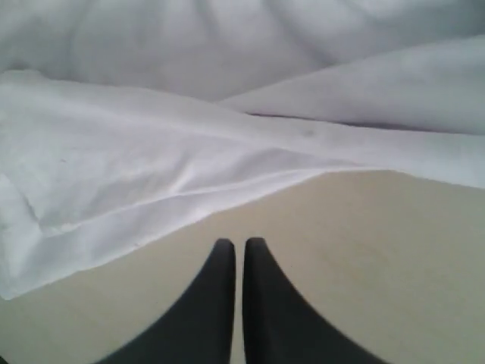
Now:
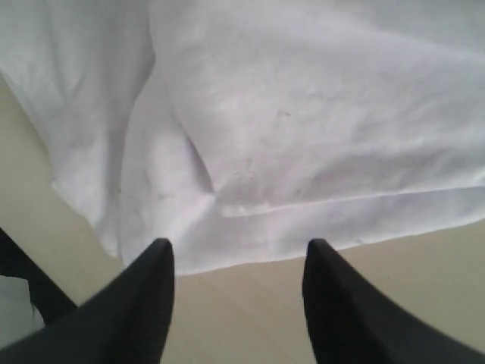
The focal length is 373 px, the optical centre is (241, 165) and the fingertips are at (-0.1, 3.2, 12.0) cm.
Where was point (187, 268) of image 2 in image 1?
[33, 280]
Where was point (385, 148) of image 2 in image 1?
[123, 177]
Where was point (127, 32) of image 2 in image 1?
out of view
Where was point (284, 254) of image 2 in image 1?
[96, 261]
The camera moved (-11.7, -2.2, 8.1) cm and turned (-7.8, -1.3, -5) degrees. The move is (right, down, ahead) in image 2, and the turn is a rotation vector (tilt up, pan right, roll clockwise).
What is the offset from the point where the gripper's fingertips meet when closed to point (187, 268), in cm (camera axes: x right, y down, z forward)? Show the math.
In image 1: (33, 280)
Lens distortion: small
Without the rotation = (33, 280) rotated by (7.8, 1.3, 5) degrees = (43, 208)
Parallax in x = 43 - 187 = -144 px
Pixels from centre = 43 - 241 = -198 px
Depth = (focal length * move right - pixels from centre * move ahead) / parallax = (373 * (-11.7) - (-198) * 8.1) / (-144) = (-4364.1 - (-1603.8)) / (-144) = -2760.3 / (-144) = 19.2 cm
Right of the camera = (x - centre x) * depth / focal length = (187 - 241) * 19.2 / 373 = -2.8 cm
Down from the camera = (y - centre y) * depth / focal length = (268 - 165) * 19.2 / 373 = 5.3 cm
From the fingertips = (right, down, depth) - fingertips = (-2.8, 5.3, 19.2) - (-0.1, 3.2, 12.0) = (-2.7, 2.1, 7.2) cm
Would closing now pinch that exact spot? no
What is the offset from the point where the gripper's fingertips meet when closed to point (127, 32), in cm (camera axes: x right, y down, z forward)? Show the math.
In image 1: out of view, so can't triangulate
Depth ≈ 18.2 cm
Right of the camera = (x - centre x) * depth / focal length = (127 - 241) * 18.2 / 373 = -5.6 cm
Down from the camera = (y - centre y) * depth / focal length = (32 - 165) * 18.2 / 373 = -6.5 cm
From the fingertips = (right, down, depth) - fingertips = (-5.6, -6.5, 18.2) - (-0.1, 3.2, 12.0) = (-5.5, -9.7, 6.2) cm
Would closing now pinch that exact spot? no
